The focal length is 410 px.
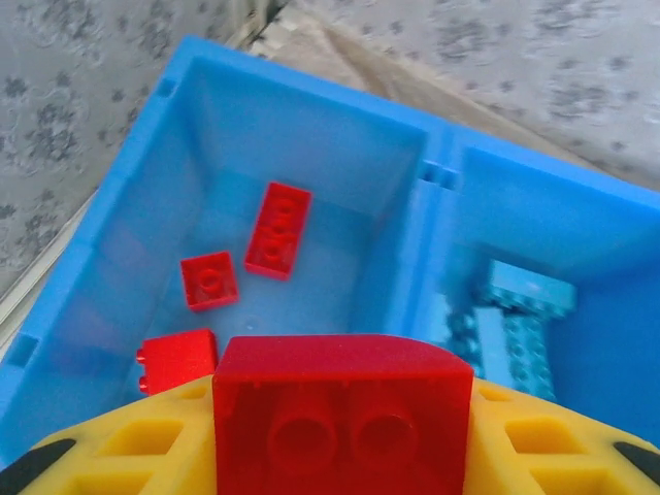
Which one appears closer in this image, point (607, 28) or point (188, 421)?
point (188, 421)

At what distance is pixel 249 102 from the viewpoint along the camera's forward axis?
234 mm

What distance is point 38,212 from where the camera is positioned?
11.69 inches

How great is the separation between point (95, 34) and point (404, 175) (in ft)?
0.736

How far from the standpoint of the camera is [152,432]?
7.0cm

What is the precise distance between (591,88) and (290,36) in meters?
0.275

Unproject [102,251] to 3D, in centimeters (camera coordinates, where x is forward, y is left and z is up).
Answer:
(18.2, 10.5, -0.1)

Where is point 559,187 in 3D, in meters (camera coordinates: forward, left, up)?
(0.231, -0.129, 0.035)

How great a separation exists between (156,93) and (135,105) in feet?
0.524

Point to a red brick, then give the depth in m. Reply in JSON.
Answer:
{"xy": [342, 407], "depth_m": 0.067}

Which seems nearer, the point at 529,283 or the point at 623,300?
the point at 623,300

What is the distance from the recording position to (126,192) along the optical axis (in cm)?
18.8

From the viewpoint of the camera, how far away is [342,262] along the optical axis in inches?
11.86

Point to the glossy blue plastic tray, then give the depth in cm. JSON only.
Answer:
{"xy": [413, 242], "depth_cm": 19.5}

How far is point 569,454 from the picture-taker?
0.198 feet

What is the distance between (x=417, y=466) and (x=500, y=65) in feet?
1.232

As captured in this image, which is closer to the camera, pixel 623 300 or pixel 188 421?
pixel 188 421

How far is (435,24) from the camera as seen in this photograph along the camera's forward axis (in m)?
0.355

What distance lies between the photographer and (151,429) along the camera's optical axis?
0.230 ft
